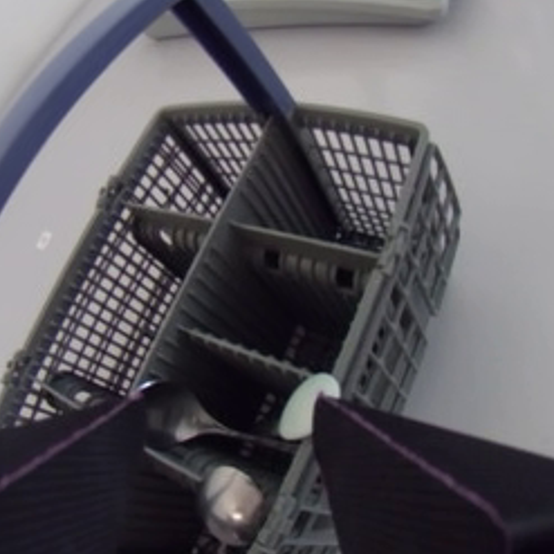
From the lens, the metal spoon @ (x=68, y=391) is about 23.1 centimeters away.
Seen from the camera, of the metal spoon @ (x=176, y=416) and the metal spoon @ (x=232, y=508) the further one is the metal spoon @ (x=176, y=416).
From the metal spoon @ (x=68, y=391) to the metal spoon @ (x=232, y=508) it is 10.7 centimeters.
